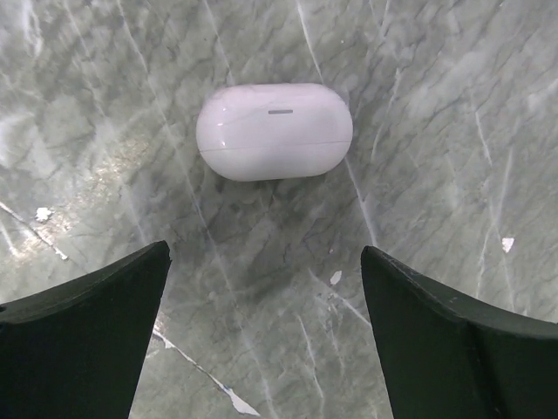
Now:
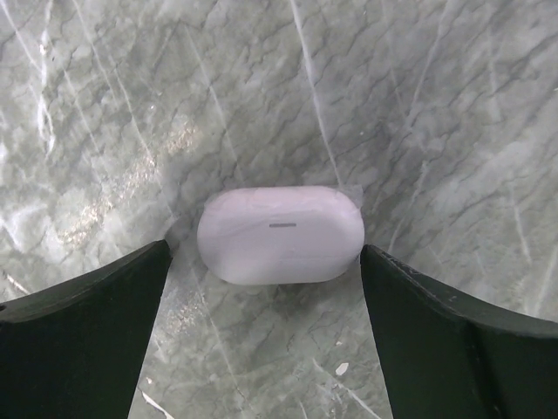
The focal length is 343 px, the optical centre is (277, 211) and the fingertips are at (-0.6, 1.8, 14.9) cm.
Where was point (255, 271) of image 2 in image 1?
[255, 161]
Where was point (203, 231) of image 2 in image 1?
[203, 121]
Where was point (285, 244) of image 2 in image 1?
[283, 130]
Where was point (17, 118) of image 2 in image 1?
[1, 19]
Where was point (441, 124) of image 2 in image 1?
[410, 34]
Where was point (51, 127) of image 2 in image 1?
[37, 30]
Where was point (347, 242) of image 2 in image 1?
[339, 131]
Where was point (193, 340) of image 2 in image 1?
[190, 255]
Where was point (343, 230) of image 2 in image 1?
[335, 119]
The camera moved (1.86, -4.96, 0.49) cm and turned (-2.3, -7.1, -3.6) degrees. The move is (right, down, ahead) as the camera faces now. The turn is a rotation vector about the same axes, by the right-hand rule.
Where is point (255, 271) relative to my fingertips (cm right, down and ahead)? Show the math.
Same point in image 1: (255, 161)
Lens distortion: small
Corrected for the turn = (255, 161) rotated by (2.3, 7.1, 3.6) degrees = (301, 147)
Parallax in y = 147 − 271 = -124 px
Pixels from centre = 147 − 211 = -64 px
Depth = (focal length × move down − pixels from centre × move ahead) / parallax = (343 × (-4.96) − (-64) × 0.49) / (-124) = (-1701.28 − (-31.36)) / (-124) = -1669.92 / (-124) = 13.5 cm
Right of the camera = (x − centre x) × depth / focal length = (255 − 277) × 13.5 / 343 = -0.9 cm
Down from the camera = (y − centre y) × depth / focal length = (271 − 211) × 13.5 / 343 = 2.4 cm
From the fingertips = (right, down, depth) − fingertips = (-0.9, 2.4, 13.5) − (-0.6, 1.8, 14.9) = (-0.3, 0.6, -1.4) cm
Between the fingers? yes
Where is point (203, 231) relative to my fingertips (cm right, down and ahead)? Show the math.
Same point in image 1: (203, 121)
Lens distortion: small
Corrected for the turn = (203, 121) rotated by (2.3, 7.1, 3.6) degrees = (252, 105)
Parallax in y = 105 − 231 = -126 px
Pixels from centre = 105 − 211 = -106 px
Depth = (focal length × move down − pixels from centre × move ahead) / parallax = (343 × (-4.96) − (-106) × 0.49) / (-126) = (-1701.28 − (-51.94)) / (-126) = -1649.34 / (-126) = 13.1 cm
Right of the camera = (x − centre x) × depth / focal length = (203 − 277) × 13.1 / 343 = -2.8 cm
Down from the camera = (y − centre y) × depth / focal length = (231 − 211) × 13.1 / 343 = 0.8 cm
From the fingertips = (right, down, depth) − fingertips = (-2.8, 0.8, 13.1) − (-0.6, 1.8, 14.9) = (-2.2, -1.0, -1.8) cm
Between the fingers? no
